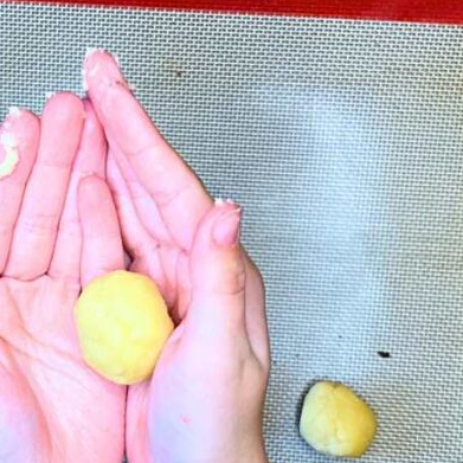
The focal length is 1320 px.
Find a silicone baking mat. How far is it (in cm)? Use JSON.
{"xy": [278, 113], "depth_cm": 56.5}
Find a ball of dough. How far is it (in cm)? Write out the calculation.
Location: (122, 326)
Endpoints: (117, 271), (126, 384)
Span in pixels = sqrt((126 - 117)**2 + (384 - 271)**2) = 113 px
Real span ~ 4.2 cm
Distance = focal length * real span / span in pixels = 1320 * 4.2 / 113 = 49.1 cm
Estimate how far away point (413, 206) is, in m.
0.56
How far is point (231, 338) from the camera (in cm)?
45.2
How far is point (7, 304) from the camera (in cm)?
50.3
